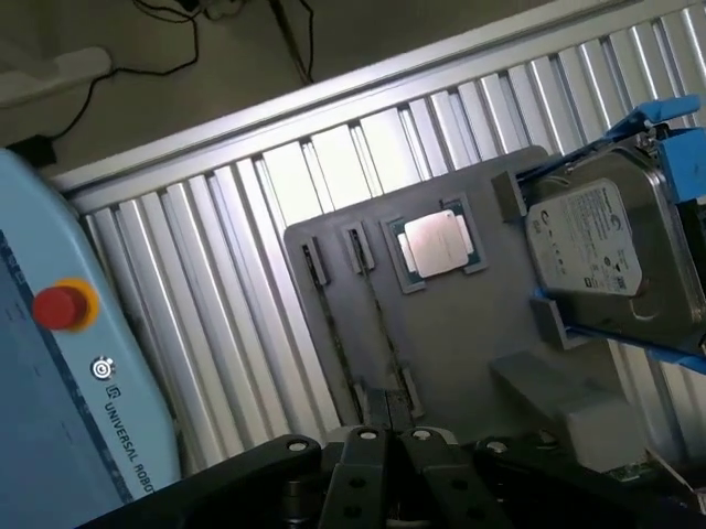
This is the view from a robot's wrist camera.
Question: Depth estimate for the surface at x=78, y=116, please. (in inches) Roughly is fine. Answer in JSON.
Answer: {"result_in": 48}

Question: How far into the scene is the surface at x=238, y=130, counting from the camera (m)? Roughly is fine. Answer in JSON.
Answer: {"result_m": 0.34}

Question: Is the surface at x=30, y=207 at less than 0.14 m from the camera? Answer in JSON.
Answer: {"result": false}

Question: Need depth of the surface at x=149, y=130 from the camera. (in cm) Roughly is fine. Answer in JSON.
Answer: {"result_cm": 121}

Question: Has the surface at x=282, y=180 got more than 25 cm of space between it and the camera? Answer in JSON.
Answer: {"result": true}

